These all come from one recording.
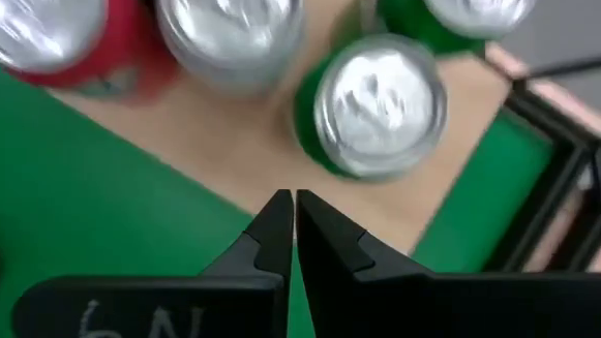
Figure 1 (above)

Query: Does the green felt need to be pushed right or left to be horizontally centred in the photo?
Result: Left
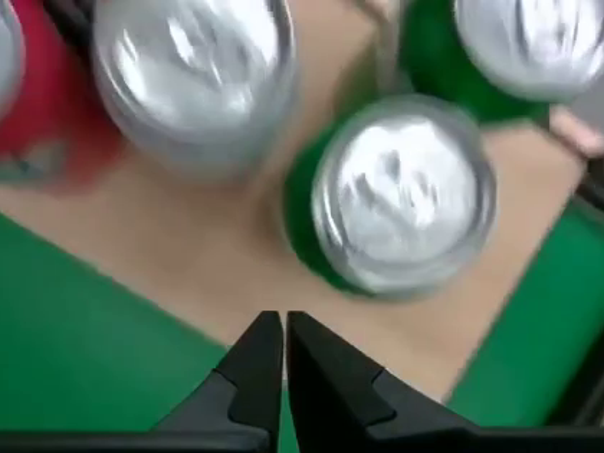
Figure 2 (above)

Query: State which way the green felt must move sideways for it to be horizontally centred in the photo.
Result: Left
